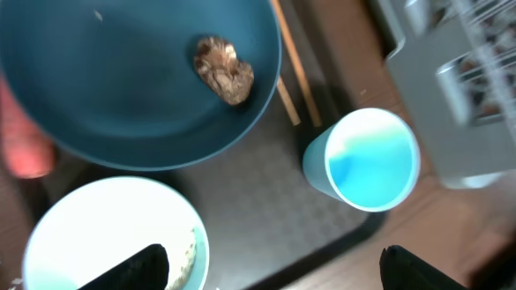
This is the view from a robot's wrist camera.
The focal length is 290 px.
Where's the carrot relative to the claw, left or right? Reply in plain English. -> The lateral correction needed for the carrot is to the left.
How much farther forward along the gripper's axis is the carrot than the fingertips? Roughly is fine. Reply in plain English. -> The remaining forward travel before the fingers are even with the carrot is 12 cm.
